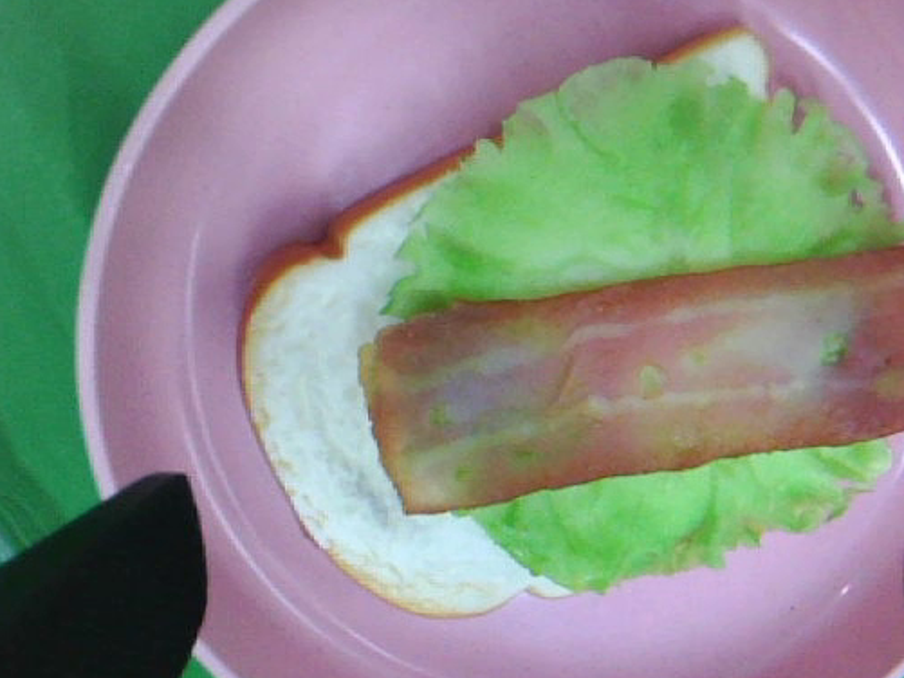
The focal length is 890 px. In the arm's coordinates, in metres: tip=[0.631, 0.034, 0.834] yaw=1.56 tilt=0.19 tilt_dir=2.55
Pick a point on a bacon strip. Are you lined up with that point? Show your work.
Bacon strip: pixel (500, 401)
Going straight down, the gripper lands at: (516, 382)
Error right in the image ≈ -0.003 m
Error up in the image ≈ -0.004 m
Image right, in the arm's axes = (cos(yaw), sin(yaw)) = (cos(1.56), sin(1.56)) = (0.011, 1.000)
Image up, in the arm's axes = (-sin(yaw), cos(yaw)) = (-1.000, 0.011)
Move = error right · image right + error up · image up = -0.003 · (0.011, 1.000) + (-0.004) · (-1.000, 0.011) = (0.004, -0.003) m
Goal = tip + move = (0.631, 0.034) + (0.004, -0.003) = (0.635, 0.031) m
Distance to move = √(0.004² + (-0.003)²) = 0.005 m
Lined up (within 0.02 m)? 0.005 < 0.02, so yes
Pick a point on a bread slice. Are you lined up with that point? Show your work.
Bread slice: pixel (320, 293)
Going straight down, the gripper lands at: (516, 382)
Error right in the image ≈ -0.040 m
Error up in the image ≈ 0.018 m
Image right, in the arm's axes = (cos(yaw), sin(yaw)) = (cos(1.56), sin(1.56)) = (0.011, 1.000)
Image up, in the arm's axes = (-sin(yaw), cos(yaw)) = (-1.000, 0.011)
Move = error right · image right + error up · image up = -0.040 · (0.011, 1.000) + 0.018 · (-1.000, 0.011) = (-0.018, -0.040) m
Goal = tip + move = (0.631, 0.034) + (-0.018, -0.040) = (0.613, -0.006) m
Distance to move = √((-0.018)² + (-0.040)²) = 0.044 m
Lined up (within 0.02 m)? 0.044 ≥ 0.02, so no
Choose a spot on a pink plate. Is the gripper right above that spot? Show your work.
Pink plate: pixel (381, 47)
Going straight down, the gripper lands at: (516, 382)
Error right in the image ≈ -0.027 m
Error up in the image ≈ 0.069 m
Image right, in the arm's axes = (cos(yaw), sin(yaw)) = (cos(1.56), sin(1.56)) = (0.011, 1.000)
Image up, in the arm's axes = (-sin(yaw), cos(yaw)) = (-1.000, 0.011)
Move = error right · image right + error up · image up = -0.027 · (0.011, 1.000) + 0.069 · (-1.000, 0.011) = (-0.069, -0.026) m
Goal = tip + move = (0.631, 0.034) + (-0.069, -0.026) = (0.562, 0.008) m
Distance to move = √((-0.069)² + (-0.026)²) = 0.074 m
Lined up (within 0.02 m)? 0.074 ≥ 0.02, so no
